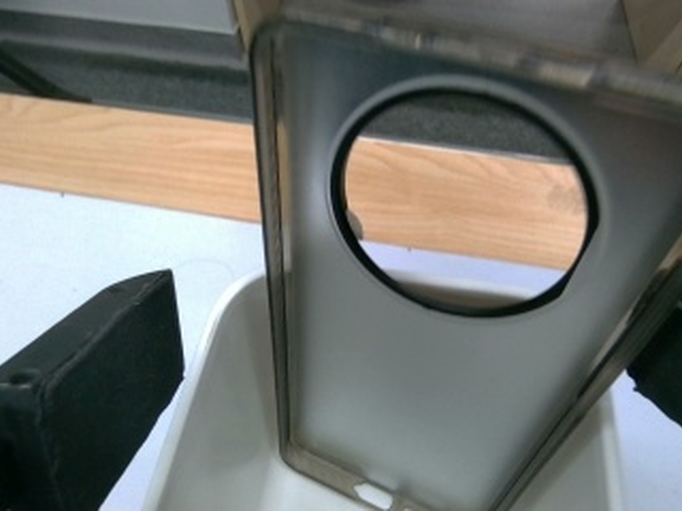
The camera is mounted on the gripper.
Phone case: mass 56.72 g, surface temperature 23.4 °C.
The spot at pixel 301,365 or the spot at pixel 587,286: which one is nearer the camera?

spot at pixel 587,286

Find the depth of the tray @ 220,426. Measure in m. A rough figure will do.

0.12

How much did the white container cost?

Can't tell from the photo.

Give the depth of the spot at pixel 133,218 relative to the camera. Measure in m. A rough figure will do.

0.26

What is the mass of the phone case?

The phone case has a mass of 56.72 g.

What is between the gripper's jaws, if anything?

A translucent grey phone case.

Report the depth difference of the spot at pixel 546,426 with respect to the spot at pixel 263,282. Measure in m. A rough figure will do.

-0.03

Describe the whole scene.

A translucent grey phone case with a large round camera cutout stands upright between two black gripper fingers, with its lower end in a white container. The container sits on a pale surface. Behind it are a strip of light wood and a dark grey area.

